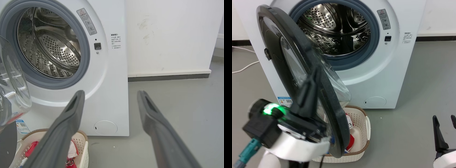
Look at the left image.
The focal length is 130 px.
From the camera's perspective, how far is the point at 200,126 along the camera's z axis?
716 mm

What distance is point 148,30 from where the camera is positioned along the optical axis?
3.178ft

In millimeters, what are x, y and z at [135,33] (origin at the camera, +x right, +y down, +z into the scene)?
(171, -367, 982)

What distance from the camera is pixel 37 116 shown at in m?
0.635

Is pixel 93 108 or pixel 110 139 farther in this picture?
pixel 110 139

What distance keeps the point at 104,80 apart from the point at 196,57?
0.884 meters

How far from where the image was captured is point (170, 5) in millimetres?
884

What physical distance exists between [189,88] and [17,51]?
110.7cm

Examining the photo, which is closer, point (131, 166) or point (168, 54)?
point (131, 166)

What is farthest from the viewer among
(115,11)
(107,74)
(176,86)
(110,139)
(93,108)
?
(176,86)

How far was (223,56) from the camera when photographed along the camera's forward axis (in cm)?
139.2

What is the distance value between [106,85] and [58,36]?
525 mm

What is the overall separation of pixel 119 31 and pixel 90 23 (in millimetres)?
98

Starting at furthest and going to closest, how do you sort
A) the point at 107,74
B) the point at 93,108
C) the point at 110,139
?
the point at 110,139 → the point at 93,108 → the point at 107,74

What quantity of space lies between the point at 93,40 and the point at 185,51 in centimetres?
84.7

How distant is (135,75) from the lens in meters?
1.138

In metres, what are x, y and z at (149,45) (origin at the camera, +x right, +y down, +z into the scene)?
(0.283, -0.291, 1.014)

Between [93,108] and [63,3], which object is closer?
[63,3]

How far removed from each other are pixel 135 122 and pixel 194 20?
0.804 meters

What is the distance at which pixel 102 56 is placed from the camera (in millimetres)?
475

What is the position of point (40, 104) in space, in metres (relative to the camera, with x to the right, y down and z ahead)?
(-0.323, 0.093, 0.591)

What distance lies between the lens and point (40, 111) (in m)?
0.614

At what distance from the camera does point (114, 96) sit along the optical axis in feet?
1.775
